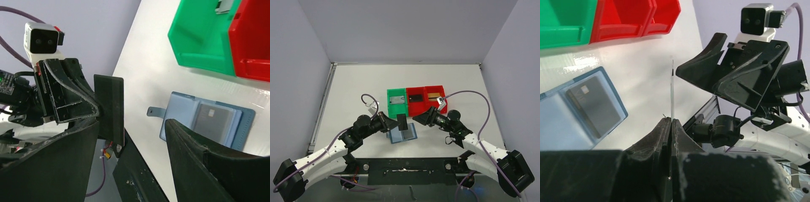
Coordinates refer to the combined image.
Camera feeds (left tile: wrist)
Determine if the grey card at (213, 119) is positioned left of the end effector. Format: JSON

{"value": false}

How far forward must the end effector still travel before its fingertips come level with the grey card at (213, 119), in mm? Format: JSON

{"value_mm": 58}

